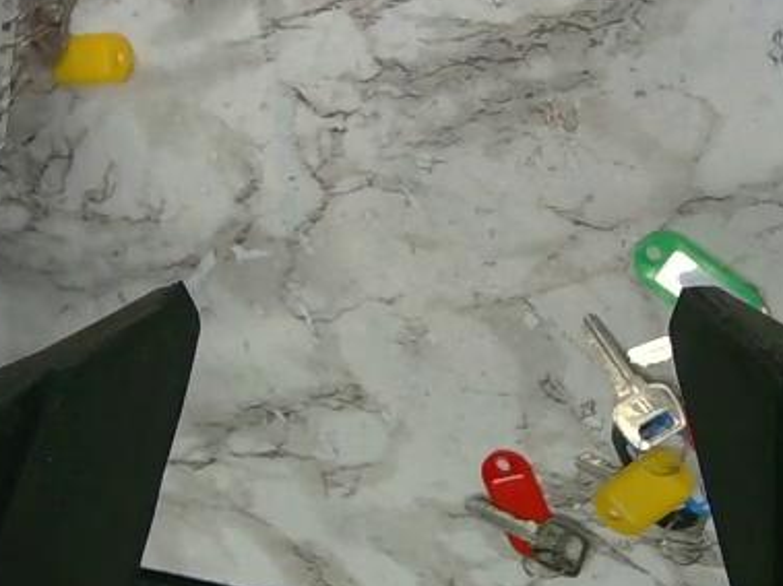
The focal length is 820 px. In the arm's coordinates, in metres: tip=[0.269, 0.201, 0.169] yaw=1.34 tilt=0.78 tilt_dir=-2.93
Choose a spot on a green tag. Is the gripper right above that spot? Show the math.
Green tag: pixel (674, 265)
Going straight down, the gripper lands at: (612, 177)
Gap right in the image ~ 0.023 m
Gap up in the image ~ -0.029 m
Image right, in the arm's axes = (cos(yaw), sin(yaw)) = (cos(1.34), sin(1.34)) = (0.229, 0.973)
Image up, in the arm's axes = (-sin(yaw), cos(yaw)) = (-0.973, 0.229)
Move = gap right * image right + gap up * image up = 0.023 * (0.229, 0.973) + (-0.029) * (-0.973, 0.229) = (0.033, 0.016) m
Target = tip + move = (0.269, 0.201) + (0.033, 0.016) = (0.302, 0.217) m
Distance to move = sqrt(0.033**2 + 0.016**2) = 0.037 m
Lined up (within 0.02 m)? 0.037 >= 0.02, so no
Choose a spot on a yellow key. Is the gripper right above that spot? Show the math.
Yellow key: pixel (655, 485)
Going straight down, the gripper lands at: (612, 177)
Gap right in the image ~ 0.021 m
Gap up in the image ~ -0.112 m
Image right, in the arm's axes = (cos(yaw), sin(yaw)) = (cos(1.34), sin(1.34)) = (0.229, 0.973)
Image up, in the arm's axes = (-sin(yaw), cos(yaw)) = (-0.973, 0.229)
Move = gap right * image right + gap up * image up = 0.021 * (0.229, 0.973) + (-0.112) * (-0.973, 0.229) = (0.114, -0.005) m
Target = tip + move = (0.269, 0.201) + (0.114, -0.005) = (0.383, 0.196) m
Distance to move = sqrt(0.114**2 + (-0.005)**2) = 0.114 m
Lined up (within 0.02 m)? 0.114 >= 0.02, so no
